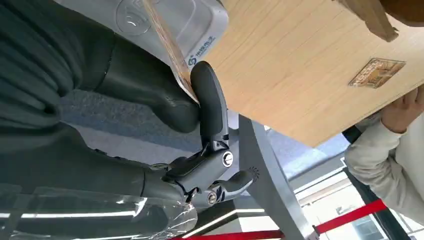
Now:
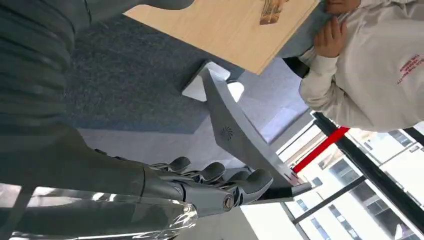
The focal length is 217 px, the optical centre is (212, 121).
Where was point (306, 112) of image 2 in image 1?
[337, 157]
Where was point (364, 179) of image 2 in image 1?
out of view
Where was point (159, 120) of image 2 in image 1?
[185, 138]
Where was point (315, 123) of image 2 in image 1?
[344, 171]
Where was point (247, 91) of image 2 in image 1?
hidden
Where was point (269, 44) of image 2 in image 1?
[337, 123]
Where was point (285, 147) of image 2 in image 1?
[305, 187]
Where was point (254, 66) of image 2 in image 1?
[312, 141]
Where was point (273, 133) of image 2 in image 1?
[296, 171]
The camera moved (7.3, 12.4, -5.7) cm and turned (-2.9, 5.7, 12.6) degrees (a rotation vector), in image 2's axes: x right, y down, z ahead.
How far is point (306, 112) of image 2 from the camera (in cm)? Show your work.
Match in image 1: (337, 157)
Lens distortion: small
Corrected for the turn = (337, 157) rotated by (2.9, -5.7, -12.6) degrees = (313, 120)
Parallax in y = 120 - 112 = 8 px, too small to triangulate
Depth by eye: about 331.8 cm
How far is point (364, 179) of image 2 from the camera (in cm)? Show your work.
Match in image 1: out of view, so can't triangulate
Depth by eye: about 298.6 cm
